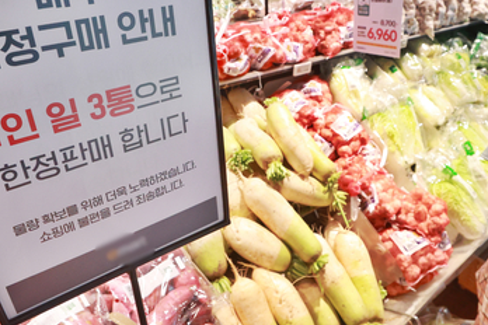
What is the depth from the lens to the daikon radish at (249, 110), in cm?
215.6
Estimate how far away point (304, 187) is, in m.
1.802
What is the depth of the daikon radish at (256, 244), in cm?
164.1
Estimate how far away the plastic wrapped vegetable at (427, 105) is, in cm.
280.3
